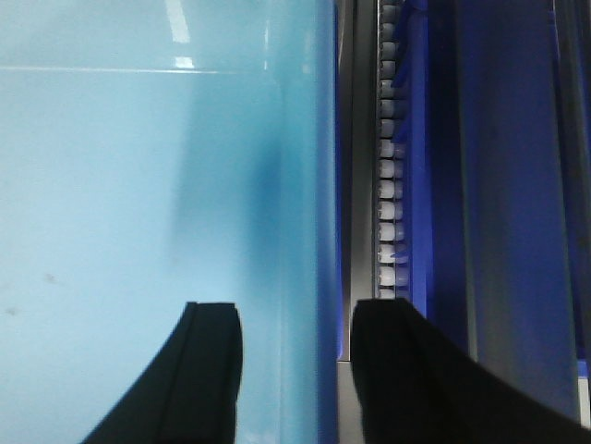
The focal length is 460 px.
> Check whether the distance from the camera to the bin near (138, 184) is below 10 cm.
No
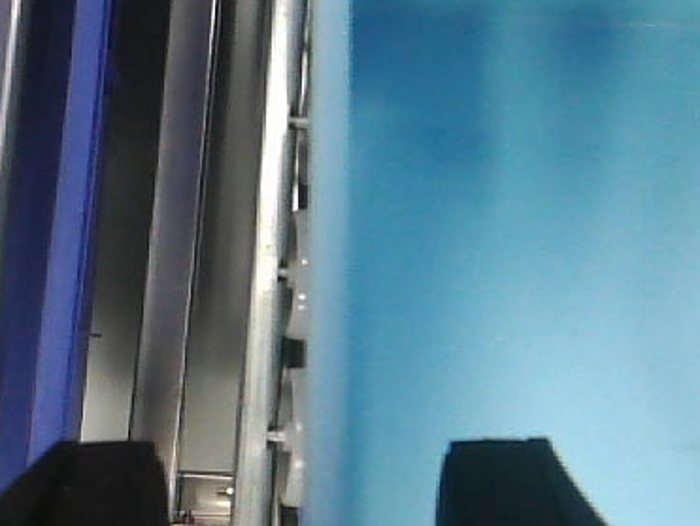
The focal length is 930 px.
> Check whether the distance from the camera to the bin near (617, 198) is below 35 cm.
Yes
